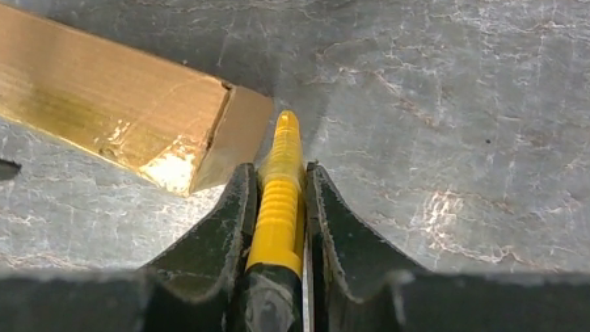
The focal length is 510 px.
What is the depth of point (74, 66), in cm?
24.2
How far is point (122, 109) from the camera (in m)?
0.236
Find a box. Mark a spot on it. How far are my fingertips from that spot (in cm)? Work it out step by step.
Where the fingertips would meet: pixel (282, 177), depth: about 14.9 cm
Box: pixel (163, 120), depth: about 23.2 cm
Ahead = object depth - fingertip depth = 23.2 - 14.9 = 8.3 cm
Right of the fingertips: about -5.5 cm
Down from the fingertips: about -1.6 cm
Total distance = sqrt(ahead^2 + right^2 + down^2) = sqrt(8.3^2 + (-5.5)^2 + (-1.6)^2) = 10.1 cm
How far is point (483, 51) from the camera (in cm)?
29.4
